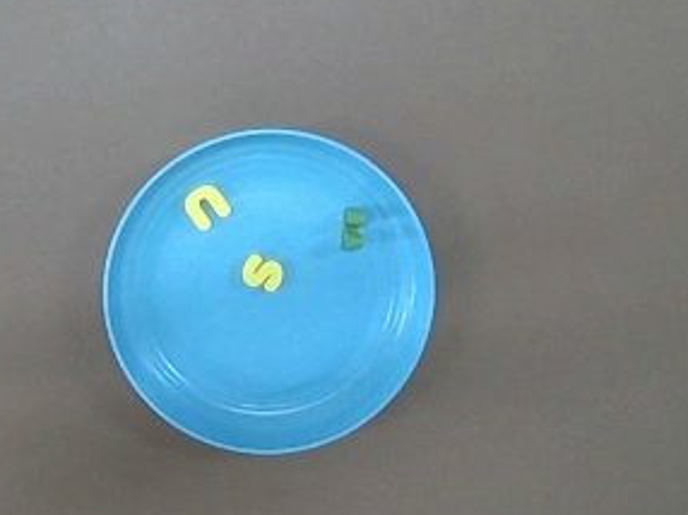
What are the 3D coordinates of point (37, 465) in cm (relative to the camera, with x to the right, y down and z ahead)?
(-19.4, 13.2, 57.5)

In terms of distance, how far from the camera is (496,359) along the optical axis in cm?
61.0

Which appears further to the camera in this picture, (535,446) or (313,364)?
(535,446)

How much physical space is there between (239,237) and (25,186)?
5.27 inches

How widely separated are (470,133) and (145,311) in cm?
22.6

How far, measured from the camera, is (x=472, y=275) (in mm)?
598

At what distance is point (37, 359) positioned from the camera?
564mm

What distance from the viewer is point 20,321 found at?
21.97 inches

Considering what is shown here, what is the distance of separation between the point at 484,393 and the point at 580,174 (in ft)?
0.490

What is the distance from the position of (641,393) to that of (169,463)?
303mm

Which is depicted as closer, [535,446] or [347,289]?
[347,289]

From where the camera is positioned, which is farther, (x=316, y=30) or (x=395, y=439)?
(x=395, y=439)

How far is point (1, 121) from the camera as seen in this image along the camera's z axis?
0.536m

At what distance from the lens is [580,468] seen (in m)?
0.631

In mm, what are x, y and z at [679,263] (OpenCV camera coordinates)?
(207, 3, 618)

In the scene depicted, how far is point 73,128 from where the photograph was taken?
544 millimetres

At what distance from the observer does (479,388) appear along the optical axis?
2.006 ft

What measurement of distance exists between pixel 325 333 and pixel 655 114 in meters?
0.243

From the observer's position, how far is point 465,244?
1.948 ft

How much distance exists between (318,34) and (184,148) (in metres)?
0.106

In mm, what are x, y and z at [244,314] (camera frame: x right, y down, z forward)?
(-62, 34, 573)
